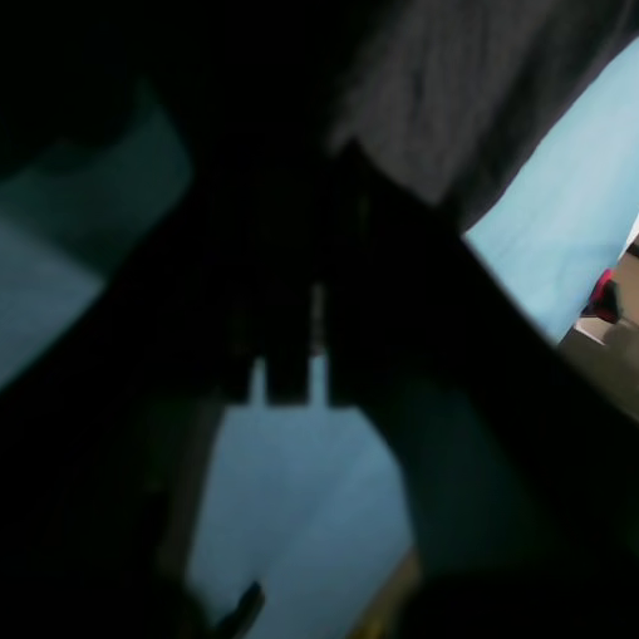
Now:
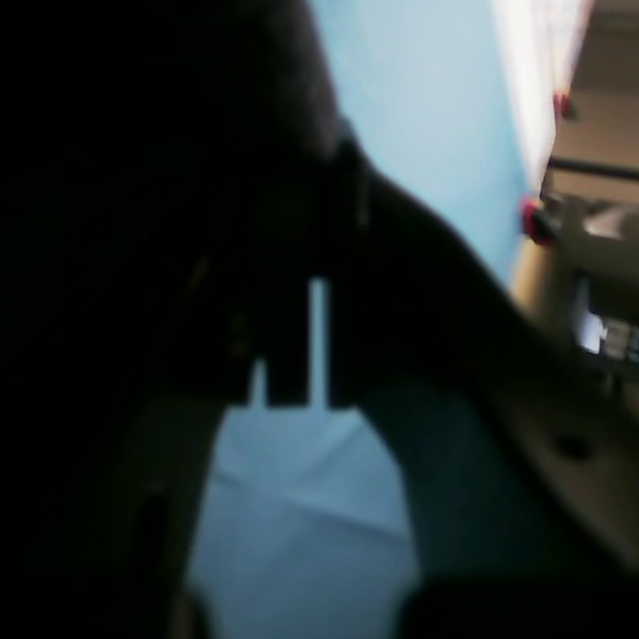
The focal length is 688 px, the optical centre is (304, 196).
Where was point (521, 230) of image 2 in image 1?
[588, 298]
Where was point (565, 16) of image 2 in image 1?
out of view
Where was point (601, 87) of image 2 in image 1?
out of view
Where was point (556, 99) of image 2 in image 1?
out of view
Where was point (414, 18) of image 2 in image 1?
out of view
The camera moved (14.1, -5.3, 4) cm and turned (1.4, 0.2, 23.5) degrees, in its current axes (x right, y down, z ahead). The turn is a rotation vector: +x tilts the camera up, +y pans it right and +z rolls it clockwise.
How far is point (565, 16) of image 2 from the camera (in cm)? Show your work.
In image 1: out of view, so can't triangulate
Depth ≈ 100.1 cm
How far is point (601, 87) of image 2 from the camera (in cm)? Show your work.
In image 1: out of view, so can't triangulate
Depth ≈ 391.1 cm
